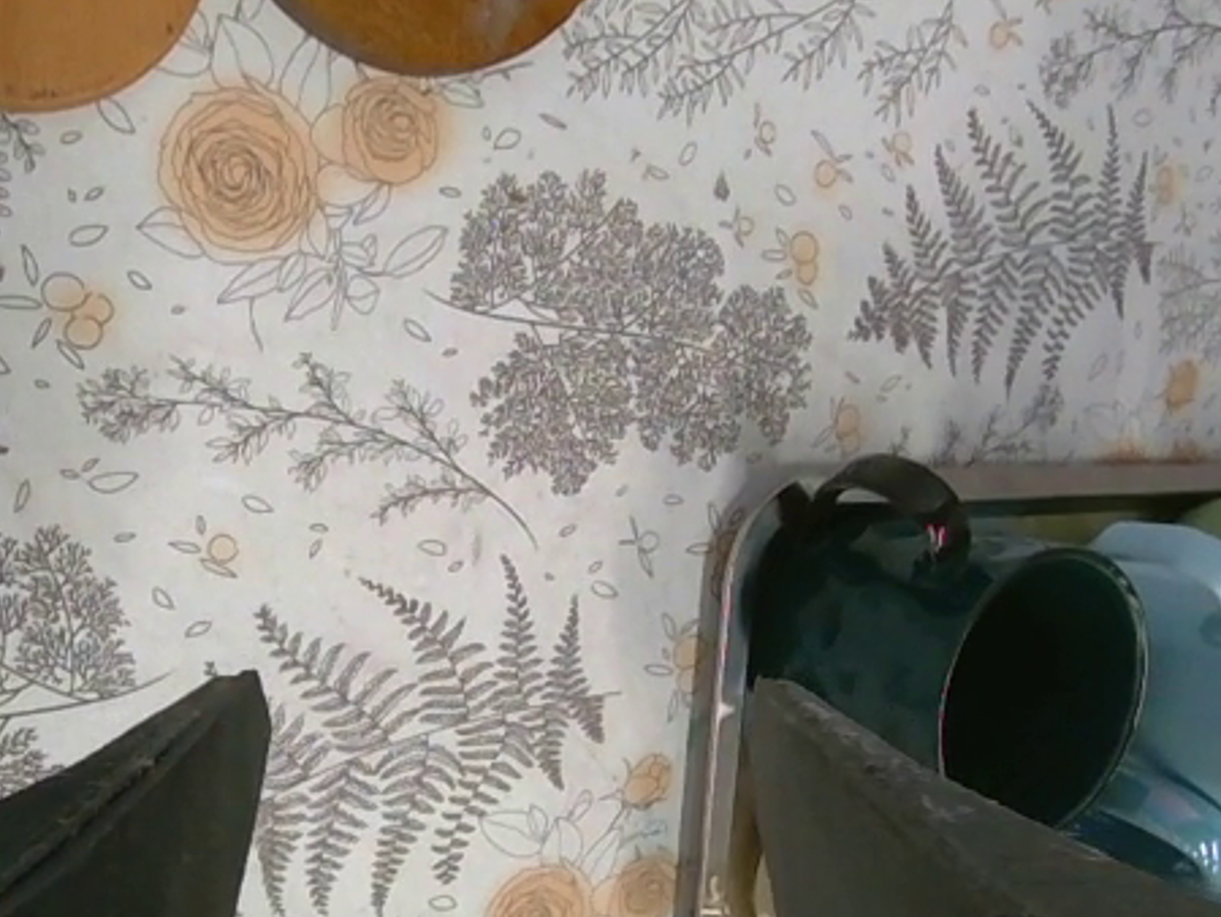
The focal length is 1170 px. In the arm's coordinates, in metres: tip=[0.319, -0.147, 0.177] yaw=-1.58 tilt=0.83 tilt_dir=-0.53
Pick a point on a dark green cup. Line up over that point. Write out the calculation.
Dark green cup: pixel (991, 668)
Where the gripper would land: (187, 528)
Gap right in the image ≈ 0.249 m
Gap up in the image ≈ -0.058 m
Image right, in the arm's axes = (cos(yaw), sin(yaw)) = (cos(-1.58), sin(-1.58)) = (-0.009, -1.000)
Image up, in the arm's axes = (-sin(yaw), cos(yaw)) = (1.000, -0.009)
Move = gap right × image right + gap up × image up = 0.249 × (-0.009, -1.000) + (-0.058) × (1.000, -0.009) = (-0.060, -0.248) m
Target = tip + move = (0.319, -0.147) + (-0.060, -0.248) = (0.259, -0.395) m
Length of the move = √((-0.060)² + (-0.248)²) = 0.255 m
Lined up before the move (within 0.02 m)? 0.255 ≥ 0.02, so no
